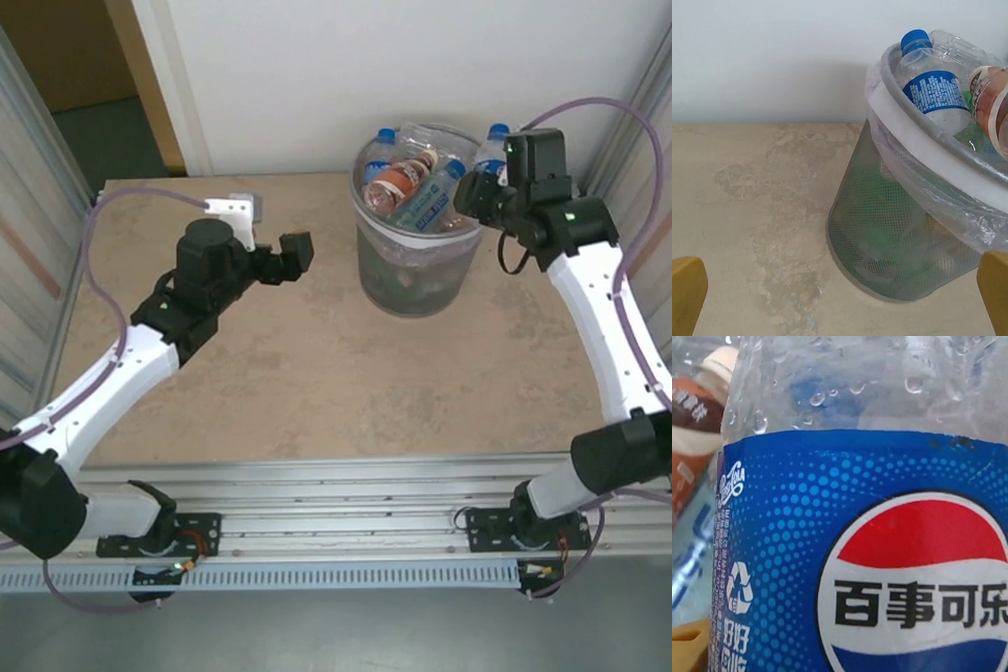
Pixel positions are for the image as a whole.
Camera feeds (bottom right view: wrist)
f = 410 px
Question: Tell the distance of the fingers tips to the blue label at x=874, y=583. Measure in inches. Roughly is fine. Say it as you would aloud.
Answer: two inches

